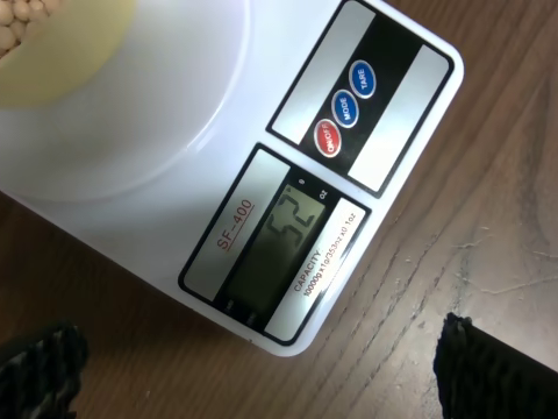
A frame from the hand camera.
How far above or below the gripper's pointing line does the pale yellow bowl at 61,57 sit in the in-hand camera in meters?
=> 0.064 metres up
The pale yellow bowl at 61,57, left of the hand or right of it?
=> Left
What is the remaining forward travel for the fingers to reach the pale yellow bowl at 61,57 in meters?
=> Approx. 0.054 metres
